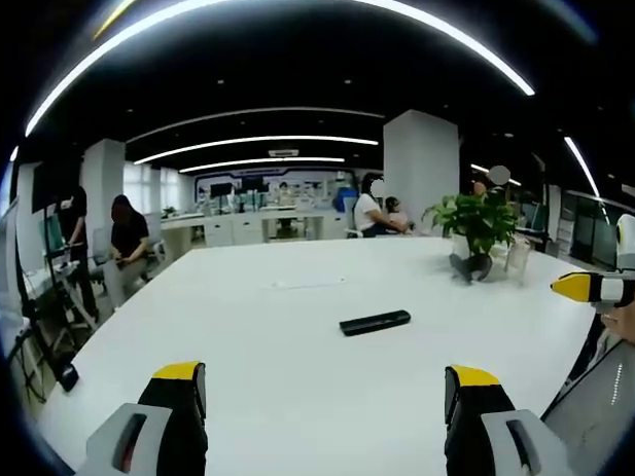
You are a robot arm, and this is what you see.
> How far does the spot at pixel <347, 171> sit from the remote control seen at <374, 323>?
About 15.1 feet apart.
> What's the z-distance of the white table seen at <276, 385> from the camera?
It's roughly 0.8 feet from the lens.
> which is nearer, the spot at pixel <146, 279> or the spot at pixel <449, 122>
It looks like the spot at pixel <146, 279> is nearer.
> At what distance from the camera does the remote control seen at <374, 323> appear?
Its depth is about 1.3 feet.
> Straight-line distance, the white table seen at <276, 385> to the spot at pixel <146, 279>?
Estimated: 7.1 feet.
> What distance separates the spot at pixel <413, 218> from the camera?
Roughly 9.2 feet from the viewpoint.
